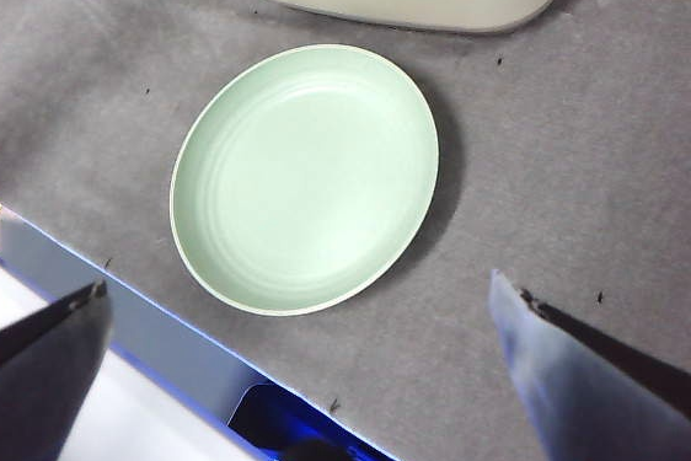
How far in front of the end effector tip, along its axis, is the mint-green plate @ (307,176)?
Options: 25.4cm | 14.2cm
25.4cm
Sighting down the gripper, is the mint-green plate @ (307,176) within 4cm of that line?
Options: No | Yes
No
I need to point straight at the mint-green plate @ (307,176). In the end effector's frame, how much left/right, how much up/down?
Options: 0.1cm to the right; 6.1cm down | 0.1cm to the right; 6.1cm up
0.1cm to the right; 6.1cm down
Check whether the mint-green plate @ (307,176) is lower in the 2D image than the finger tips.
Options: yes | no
no
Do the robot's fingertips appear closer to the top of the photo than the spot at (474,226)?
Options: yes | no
no
